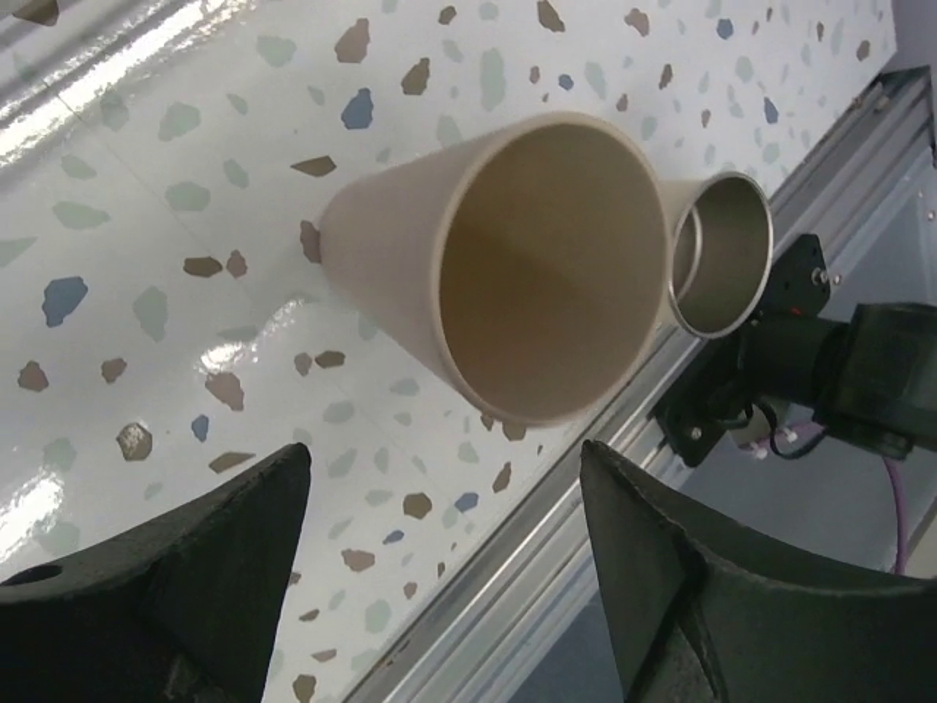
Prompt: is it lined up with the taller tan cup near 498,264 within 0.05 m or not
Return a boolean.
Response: true

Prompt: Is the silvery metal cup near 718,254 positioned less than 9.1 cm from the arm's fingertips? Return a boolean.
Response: false

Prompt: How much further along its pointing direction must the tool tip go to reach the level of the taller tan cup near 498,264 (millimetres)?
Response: 109

